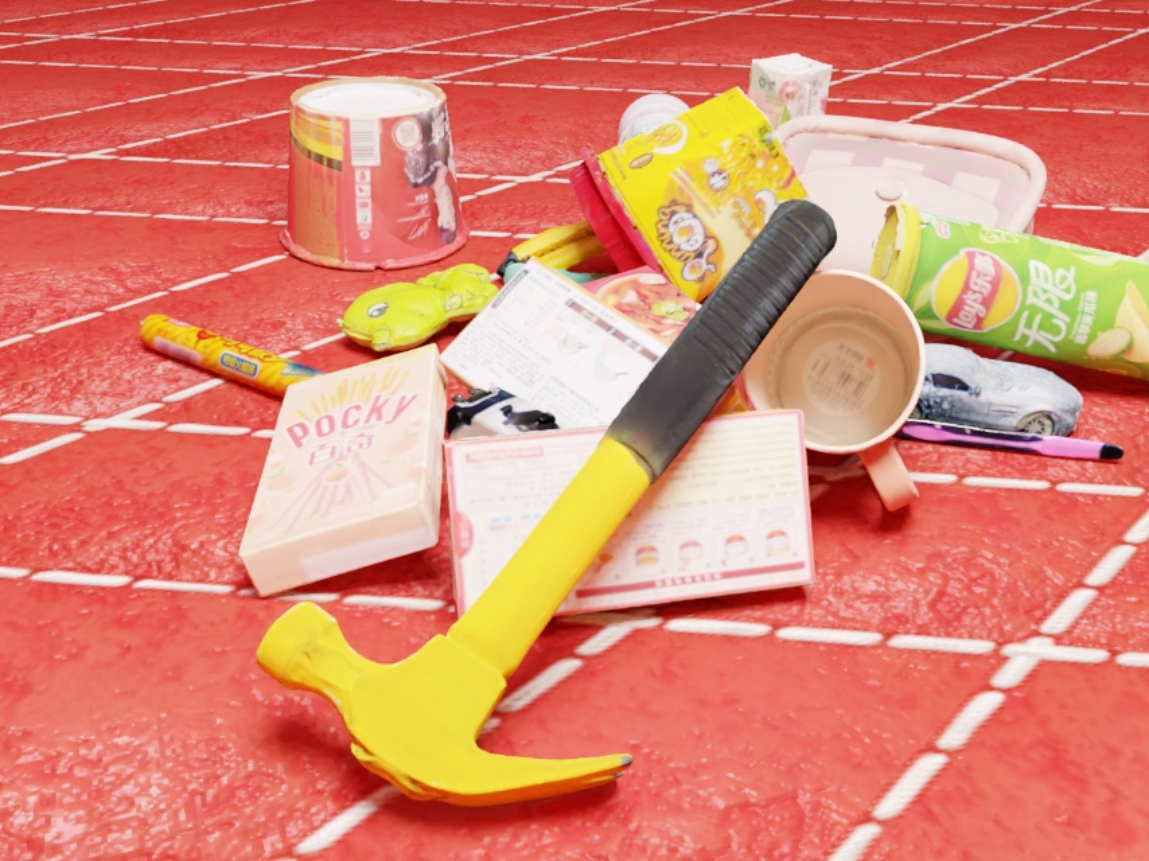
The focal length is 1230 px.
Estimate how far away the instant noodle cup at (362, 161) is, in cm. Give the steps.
Endpoints: (374, 76), (374, 270)
True span ≈ 14.0 cm
Span in the image = 270 - 76 = 194 px
Depth = focal length · true span / span in the image = 1230 · 14.0 / 194 = 88.8 cm
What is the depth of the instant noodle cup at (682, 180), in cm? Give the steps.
Endpoints: (631, 244), (785, 154)
True span ≈ 11.4 cm
Span in the image = √((785 - 631)² + (244 - 154)²) = 178 px
Depth = focal length · true span / span in the image = 1230 · 11.4 / 178 = 78.8 cm
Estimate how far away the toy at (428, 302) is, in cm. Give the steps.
Endpoints: (343, 331), (498, 288)
True span ≈ 10.0 cm
Span in the image = √((498 - 343)² + (331 - 288)²) = 161 px
Depth = focal length · true span / span in the image = 1230 · 10.0 / 161 = 76.4 cm
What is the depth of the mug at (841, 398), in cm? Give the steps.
Endpoints: (747, 364), (917, 496)
True span ≈ 10.6 cm
Span in the image = √((917 - 747)² + (496 - 364)²) = 215 px
Depth = focal length · true span / span in the image = 1230 · 10.6 / 215 = 60.6 cm
